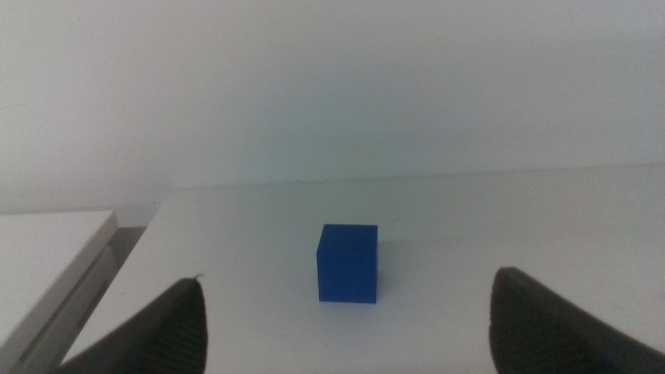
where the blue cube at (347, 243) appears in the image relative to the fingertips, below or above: above
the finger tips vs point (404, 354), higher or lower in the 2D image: higher
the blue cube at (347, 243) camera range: 0.406 meters
